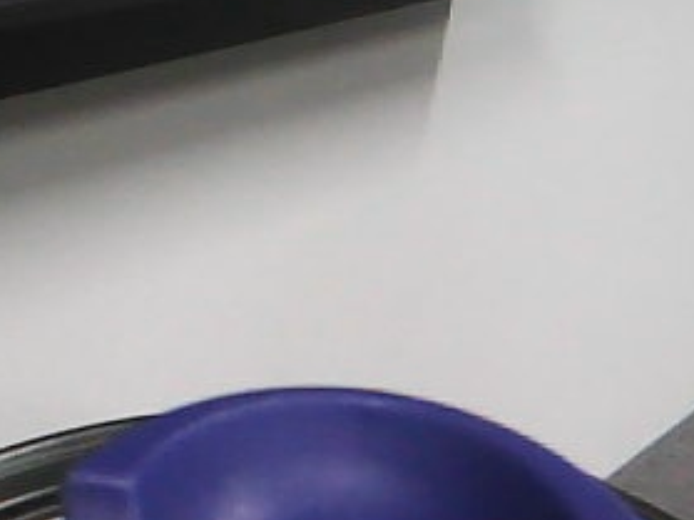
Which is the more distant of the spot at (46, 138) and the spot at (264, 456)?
The spot at (46, 138).
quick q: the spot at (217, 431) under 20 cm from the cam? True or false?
True.
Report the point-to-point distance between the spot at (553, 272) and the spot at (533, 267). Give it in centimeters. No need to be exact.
2 cm.
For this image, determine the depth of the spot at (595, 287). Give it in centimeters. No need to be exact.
63 cm.
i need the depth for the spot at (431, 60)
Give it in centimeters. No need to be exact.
49 cm.
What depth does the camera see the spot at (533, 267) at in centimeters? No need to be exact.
58 cm.
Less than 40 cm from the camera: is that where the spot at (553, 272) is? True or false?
False.
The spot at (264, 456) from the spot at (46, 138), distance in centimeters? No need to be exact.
26 cm.
